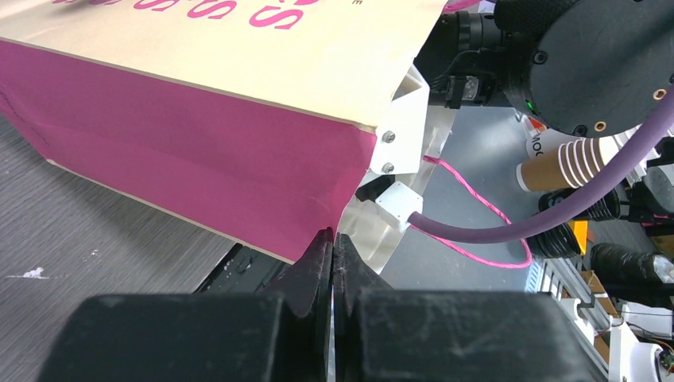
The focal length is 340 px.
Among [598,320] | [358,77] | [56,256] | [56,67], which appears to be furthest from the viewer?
[598,320]

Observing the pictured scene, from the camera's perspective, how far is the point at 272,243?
0.177 metres

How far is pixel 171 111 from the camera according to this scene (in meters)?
0.140

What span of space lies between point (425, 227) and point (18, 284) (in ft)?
0.951

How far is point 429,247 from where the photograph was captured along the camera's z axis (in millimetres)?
516

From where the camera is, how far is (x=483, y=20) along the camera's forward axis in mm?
201

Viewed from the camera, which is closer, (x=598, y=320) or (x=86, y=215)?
(x=86, y=215)

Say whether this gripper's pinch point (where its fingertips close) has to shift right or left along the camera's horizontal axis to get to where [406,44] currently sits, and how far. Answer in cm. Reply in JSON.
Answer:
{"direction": "right", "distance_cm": 2.8}

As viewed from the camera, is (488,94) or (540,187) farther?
(540,187)

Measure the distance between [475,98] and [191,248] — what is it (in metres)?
0.271

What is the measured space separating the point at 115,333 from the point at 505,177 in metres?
0.761

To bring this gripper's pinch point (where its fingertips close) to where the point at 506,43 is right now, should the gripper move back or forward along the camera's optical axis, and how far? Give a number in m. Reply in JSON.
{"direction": "forward", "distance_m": 0.037}

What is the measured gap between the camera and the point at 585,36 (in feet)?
0.421

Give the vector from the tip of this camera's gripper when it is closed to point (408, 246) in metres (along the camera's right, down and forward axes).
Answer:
(0.105, 0.058, 0.341)

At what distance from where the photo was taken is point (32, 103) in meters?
0.201

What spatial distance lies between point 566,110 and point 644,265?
10.510 ft

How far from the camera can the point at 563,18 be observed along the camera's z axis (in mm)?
127

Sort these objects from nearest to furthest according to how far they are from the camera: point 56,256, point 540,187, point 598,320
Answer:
point 56,256, point 540,187, point 598,320

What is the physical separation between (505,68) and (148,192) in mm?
221

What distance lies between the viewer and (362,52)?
4.78 inches

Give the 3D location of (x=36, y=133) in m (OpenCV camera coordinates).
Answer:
(-0.208, -0.042, 0.236)

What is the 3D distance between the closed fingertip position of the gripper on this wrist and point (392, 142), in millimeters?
51

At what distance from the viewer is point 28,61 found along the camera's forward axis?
6.62 inches

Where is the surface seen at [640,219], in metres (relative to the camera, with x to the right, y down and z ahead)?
(1.573, 0.135, 1.760)

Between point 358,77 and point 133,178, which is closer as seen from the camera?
point 358,77

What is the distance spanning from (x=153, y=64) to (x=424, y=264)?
0.446 metres

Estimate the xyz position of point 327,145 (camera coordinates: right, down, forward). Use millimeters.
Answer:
(-3, -16, 114)
